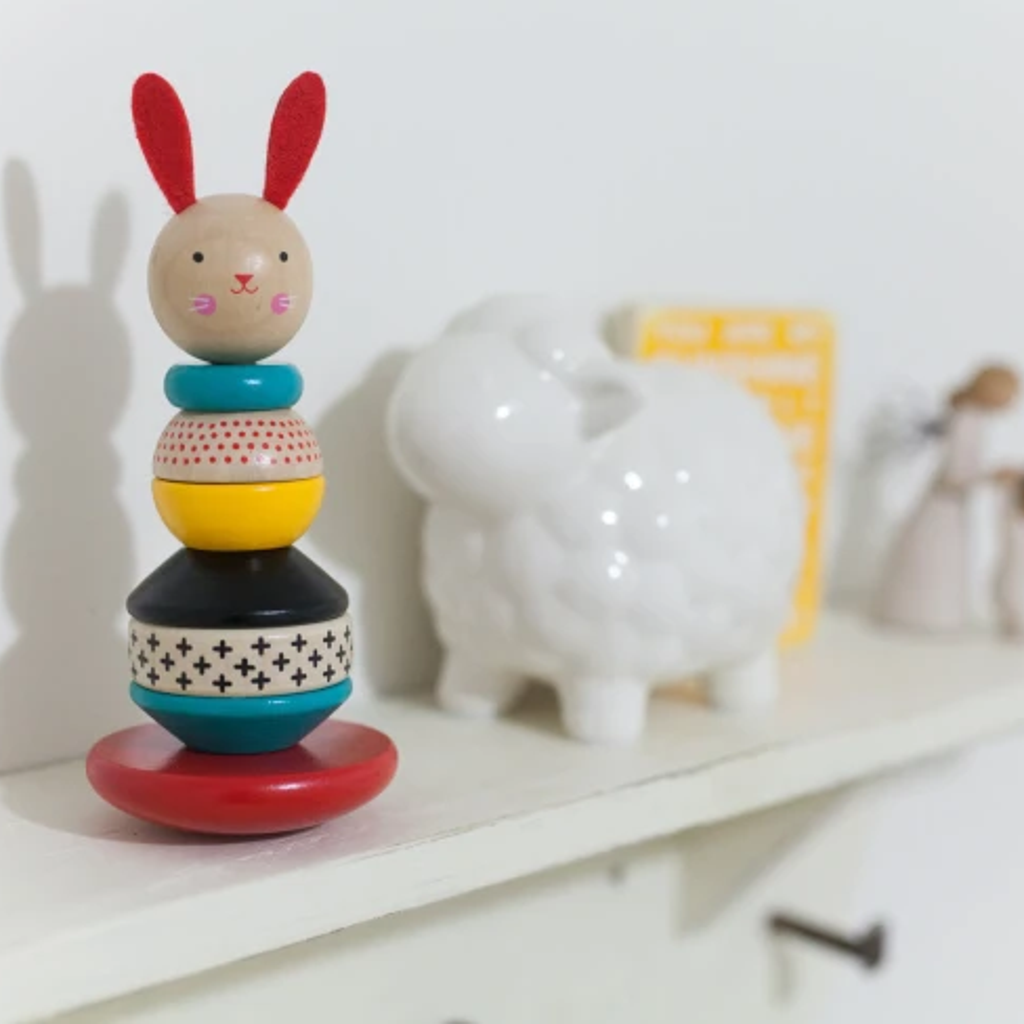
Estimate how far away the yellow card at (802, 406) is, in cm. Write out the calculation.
Endpoints: (798, 308), (783, 645)
Actual size ≈ 16.1 cm
Size in pixels = sqrt((798 - 783)^2 + (645 - 308)^2) = 337 px
Focal length ≈ 1410 px
Distance = focal length * actual size / size in pixels = 1410 * 16.1 / 337 = 67.4 cm
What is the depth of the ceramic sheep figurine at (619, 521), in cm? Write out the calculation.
Endpoints: (578, 311), (578, 739)
Actual size ≈ 15.6 cm
Size in pixels = 739 - 311 = 428 px
Distance = focal length * actual size / size in pixels = 1410 * 15.6 / 428 = 51.4 cm
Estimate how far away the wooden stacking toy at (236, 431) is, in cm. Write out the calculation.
Endpoints: (298, 77), (298, 832)
Actual size ≈ 22.3 cm
Size in pixels = 832 - 77 = 755 px
Distance = focal length * actual size / size in pixels = 1410 * 22.3 / 755 = 41.6 cm
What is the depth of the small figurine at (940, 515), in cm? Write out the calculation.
Endpoints: (1000, 363), (916, 631)
Actual size ≈ 14.3 cm
Size in pixels = sqrt((1000 - 916)^2 + (631 - 363)^2) = 281 px
Distance = focal length * actual size / size in pixels = 1410 * 14.3 / 281 = 71.8 cm
